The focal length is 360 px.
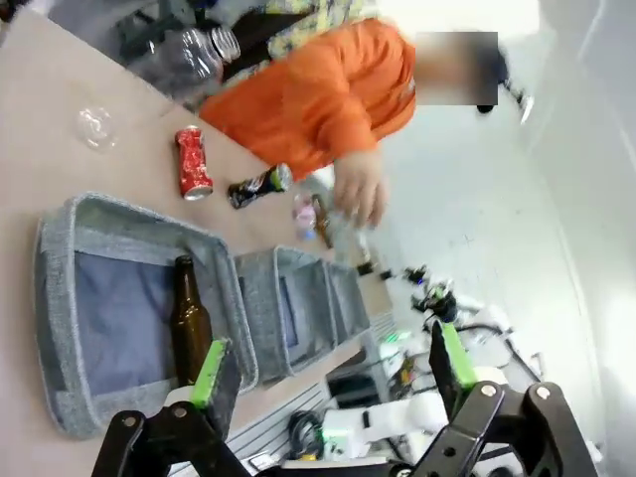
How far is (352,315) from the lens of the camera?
1.170 meters

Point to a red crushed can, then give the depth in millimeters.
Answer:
(193,162), 571 millimeters

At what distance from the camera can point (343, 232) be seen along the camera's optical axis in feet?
7.574

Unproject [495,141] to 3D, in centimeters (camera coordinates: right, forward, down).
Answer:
(173.7, 316.7, -100.7)

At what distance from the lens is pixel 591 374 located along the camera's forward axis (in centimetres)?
259.3

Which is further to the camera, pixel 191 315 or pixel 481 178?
pixel 481 178

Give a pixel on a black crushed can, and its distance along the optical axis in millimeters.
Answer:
[257, 187], 706 millimeters

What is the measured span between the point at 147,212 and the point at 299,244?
67.9 centimetres

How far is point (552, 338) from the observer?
2.838 metres

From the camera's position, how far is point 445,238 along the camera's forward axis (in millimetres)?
3359

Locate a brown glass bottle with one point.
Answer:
(188, 324)

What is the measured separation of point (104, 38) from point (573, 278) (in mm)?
4145

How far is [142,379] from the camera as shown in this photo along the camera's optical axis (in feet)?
1.213

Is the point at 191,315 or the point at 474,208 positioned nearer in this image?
the point at 191,315

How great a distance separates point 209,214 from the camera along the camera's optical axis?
0.638 m

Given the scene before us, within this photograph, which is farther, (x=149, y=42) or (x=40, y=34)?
(x=149, y=42)

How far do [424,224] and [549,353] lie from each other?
1.794m

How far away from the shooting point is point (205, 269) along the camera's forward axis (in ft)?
1.716

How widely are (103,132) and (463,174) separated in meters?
3.398

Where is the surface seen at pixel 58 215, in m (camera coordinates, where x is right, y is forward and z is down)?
(-0.244, 0.276, -0.027)
